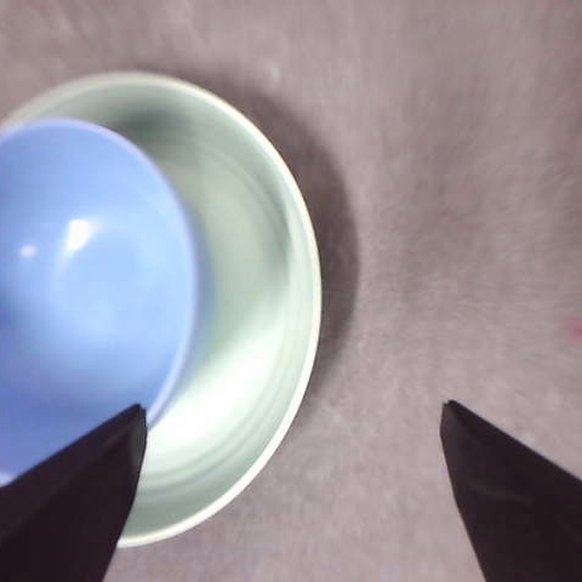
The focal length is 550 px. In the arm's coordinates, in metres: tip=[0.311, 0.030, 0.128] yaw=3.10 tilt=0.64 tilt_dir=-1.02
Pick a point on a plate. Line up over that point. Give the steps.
Plate: pixel (229, 417)
Going straight down, the gripper lands at: (389, 399)
Gap right in the image ≈ -0.067 m
Gap up in the image ≈ -0.009 m
Image right, in the arm's axes = (cos(yaw), sin(yaw)) = (cos(3.10), sin(3.10)) = (-0.999, 0.042)
Image up, in the arm's axes = (-sin(yaw), cos(yaw)) = (-0.042, -0.999)
Move = gap right × image right + gap up × image up = -0.067 × (-0.999, 0.042) + (-0.009) × (-0.042, -0.999) = (0.067, 0.006) m
Goal = tip + move = (0.311, 0.030) + (0.067, 0.006) = (0.378, 0.036) m
Distance to move = √(0.067² + 0.006²) = 0.067 m
Lined up before moving (within 0.02 m)? 0.067 ≥ 0.02, so no
